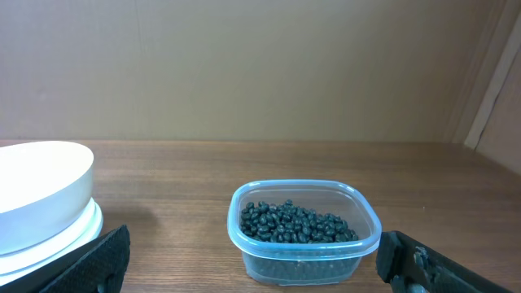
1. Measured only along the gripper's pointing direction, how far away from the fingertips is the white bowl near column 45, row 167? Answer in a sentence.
Ignoring sideways offset, the white bowl near column 45, row 167 is ahead of the fingertips along the gripper's axis by 24.4 cm.
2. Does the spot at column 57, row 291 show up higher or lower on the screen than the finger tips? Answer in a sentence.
The spot at column 57, row 291 is lower in the picture.
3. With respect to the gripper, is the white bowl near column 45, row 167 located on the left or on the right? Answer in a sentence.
With respect to the fingers, the white bowl near column 45, row 167 is located on the left.
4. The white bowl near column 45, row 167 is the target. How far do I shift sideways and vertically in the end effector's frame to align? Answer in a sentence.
In the gripper's own frame, pointing the fingers straight at the white bowl near column 45, row 167 calls for a shift of 29.6 cm to the left and 10.6 cm down.
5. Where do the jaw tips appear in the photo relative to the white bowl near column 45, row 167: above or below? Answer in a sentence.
In the photo, the jaw tips are below the white bowl near column 45, row 167.
